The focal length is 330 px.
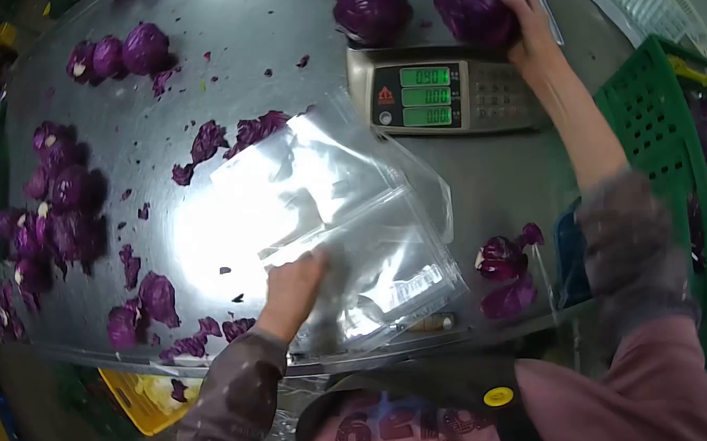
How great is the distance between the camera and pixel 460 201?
47.8cm

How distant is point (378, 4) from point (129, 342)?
27.89 inches

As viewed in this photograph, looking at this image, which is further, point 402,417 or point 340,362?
point 340,362

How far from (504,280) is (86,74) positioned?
98.1cm

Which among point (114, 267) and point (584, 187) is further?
point (114, 267)

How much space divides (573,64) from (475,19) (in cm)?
52.9

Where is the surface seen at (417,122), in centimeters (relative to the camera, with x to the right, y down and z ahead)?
(9.5, -14.5, 46.3)

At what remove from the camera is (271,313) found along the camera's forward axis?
0.38 meters

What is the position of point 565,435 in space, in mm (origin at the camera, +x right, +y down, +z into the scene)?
(137, 140, 141)

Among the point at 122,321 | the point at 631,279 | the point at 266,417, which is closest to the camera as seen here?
the point at 631,279

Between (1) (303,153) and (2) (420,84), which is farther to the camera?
(1) (303,153)

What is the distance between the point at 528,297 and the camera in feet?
1.46

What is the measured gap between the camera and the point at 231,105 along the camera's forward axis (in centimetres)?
53.3

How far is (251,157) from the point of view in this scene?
50.9cm

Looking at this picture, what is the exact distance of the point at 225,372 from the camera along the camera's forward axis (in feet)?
0.98

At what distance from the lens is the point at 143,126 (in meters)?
0.55

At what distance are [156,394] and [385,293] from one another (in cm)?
139.4

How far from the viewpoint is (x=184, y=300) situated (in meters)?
0.52

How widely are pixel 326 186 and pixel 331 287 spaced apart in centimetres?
15.4

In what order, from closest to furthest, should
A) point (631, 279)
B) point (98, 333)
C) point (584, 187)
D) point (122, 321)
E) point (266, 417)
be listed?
point (631, 279) < point (584, 187) < point (266, 417) < point (122, 321) < point (98, 333)

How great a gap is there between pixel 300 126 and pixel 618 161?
0.44 m

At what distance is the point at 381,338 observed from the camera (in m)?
0.47

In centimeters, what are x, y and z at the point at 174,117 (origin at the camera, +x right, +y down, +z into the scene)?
(-34.8, -19.9, 54.1)
